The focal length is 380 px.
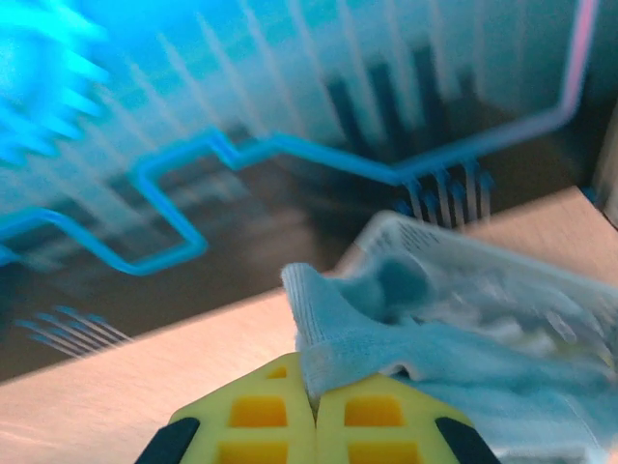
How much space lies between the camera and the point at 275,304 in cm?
58.7

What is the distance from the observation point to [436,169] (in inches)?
18.27

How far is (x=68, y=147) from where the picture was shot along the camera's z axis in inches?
14.86

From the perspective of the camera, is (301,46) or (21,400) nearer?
(301,46)

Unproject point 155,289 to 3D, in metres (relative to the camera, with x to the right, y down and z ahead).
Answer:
(-0.229, 0.079, 0.557)

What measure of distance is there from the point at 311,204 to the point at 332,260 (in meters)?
0.12

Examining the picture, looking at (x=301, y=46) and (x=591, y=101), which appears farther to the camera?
(x=591, y=101)

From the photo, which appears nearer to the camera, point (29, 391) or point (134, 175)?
point (134, 175)

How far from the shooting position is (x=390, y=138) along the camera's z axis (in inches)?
16.65

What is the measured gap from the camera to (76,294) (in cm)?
54.1

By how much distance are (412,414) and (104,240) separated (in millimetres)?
494

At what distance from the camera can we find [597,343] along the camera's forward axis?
0.39 m

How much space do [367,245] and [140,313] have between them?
37.0 centimetres

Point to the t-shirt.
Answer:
(348, 329)

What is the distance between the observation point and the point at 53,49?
313 mm

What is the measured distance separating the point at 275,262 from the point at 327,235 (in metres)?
0.09

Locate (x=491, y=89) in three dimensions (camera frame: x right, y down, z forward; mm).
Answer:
(190, -153, 393)

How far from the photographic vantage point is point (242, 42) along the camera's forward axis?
0.33 m
